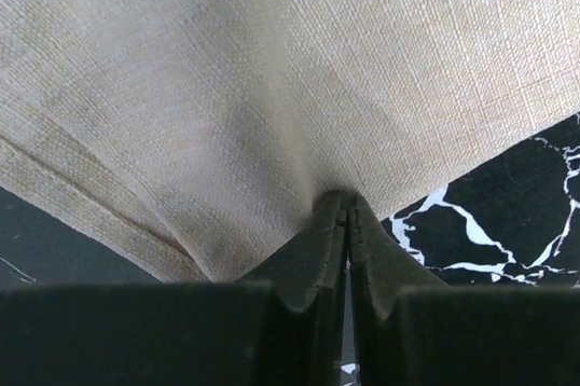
fingertip-to-cloth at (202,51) lateral offset (centimeters; positive means right) = -3
